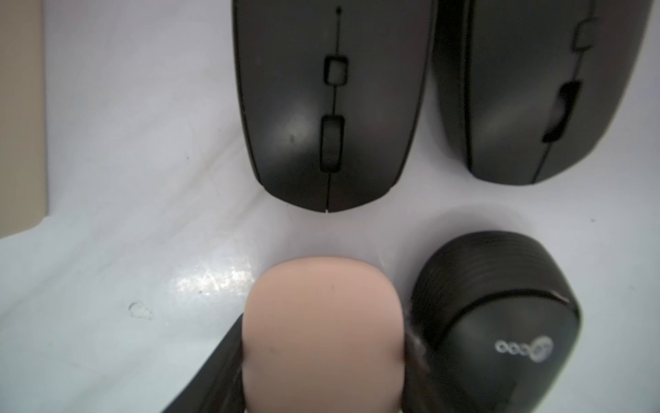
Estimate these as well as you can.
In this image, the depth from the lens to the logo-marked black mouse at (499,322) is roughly 79 millimeters.
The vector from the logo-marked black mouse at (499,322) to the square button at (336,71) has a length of 93 millimeters.
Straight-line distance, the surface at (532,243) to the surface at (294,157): 100 millimeters.
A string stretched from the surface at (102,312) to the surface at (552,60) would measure 190 millimeters.
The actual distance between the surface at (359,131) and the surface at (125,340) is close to 135 millimeters.
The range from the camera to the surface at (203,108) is 90 millimeters.
